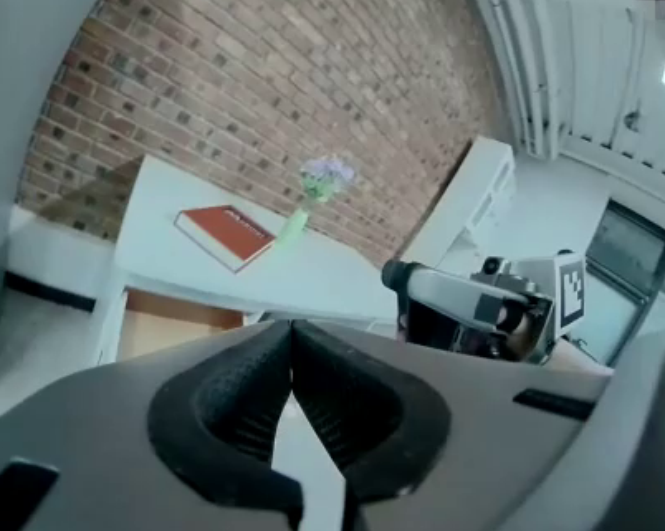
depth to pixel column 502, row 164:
1.616 meters.
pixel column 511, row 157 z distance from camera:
1.689 meters.
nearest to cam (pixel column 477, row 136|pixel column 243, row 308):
Pixel column 243, row 308.
